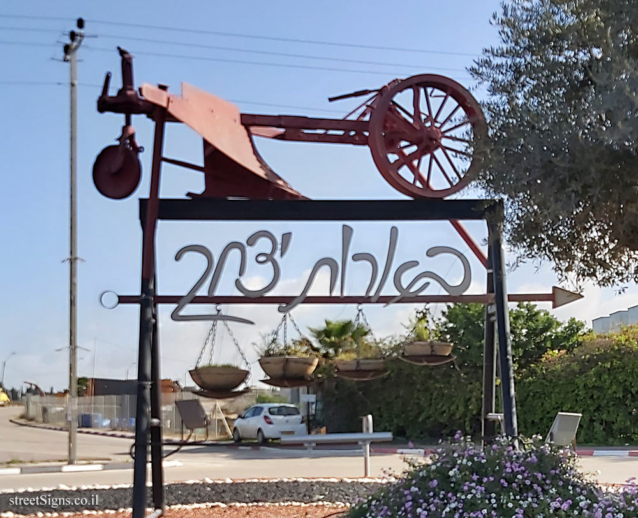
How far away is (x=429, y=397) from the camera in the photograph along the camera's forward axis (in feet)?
68.0

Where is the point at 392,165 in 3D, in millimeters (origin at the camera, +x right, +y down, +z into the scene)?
(682, -872, 7871)

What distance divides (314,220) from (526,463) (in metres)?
2.88

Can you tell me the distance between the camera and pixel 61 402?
4116 cm

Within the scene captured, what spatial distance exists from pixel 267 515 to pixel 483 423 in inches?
88.8

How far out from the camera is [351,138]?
27.2ft

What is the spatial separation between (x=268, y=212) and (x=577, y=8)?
3.11 m

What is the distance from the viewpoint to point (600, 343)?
1927 centimetres

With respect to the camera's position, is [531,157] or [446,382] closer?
[531,157]

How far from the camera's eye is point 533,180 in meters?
5.58

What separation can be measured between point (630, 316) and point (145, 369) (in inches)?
1334

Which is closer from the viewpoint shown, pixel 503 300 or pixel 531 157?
pixel 531 157

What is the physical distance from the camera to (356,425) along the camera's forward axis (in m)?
21.5

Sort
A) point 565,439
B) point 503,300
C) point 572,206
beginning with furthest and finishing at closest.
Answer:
1. point 565,439
2. point 503,300
3. point 572,206

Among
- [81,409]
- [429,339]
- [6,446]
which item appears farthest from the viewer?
[81,409]

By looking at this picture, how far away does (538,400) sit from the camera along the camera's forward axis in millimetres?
19609

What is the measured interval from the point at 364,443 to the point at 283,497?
2.56 metres

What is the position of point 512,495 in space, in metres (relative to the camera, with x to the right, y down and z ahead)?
(1.27, 1.55, 5.53)

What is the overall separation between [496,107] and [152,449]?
4293 mm

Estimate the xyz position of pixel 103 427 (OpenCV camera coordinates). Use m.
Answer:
(-8.58, 6.70, 33.50)

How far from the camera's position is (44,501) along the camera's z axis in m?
9.09

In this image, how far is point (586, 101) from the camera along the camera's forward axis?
537 cm

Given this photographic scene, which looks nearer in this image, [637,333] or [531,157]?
[531,157]
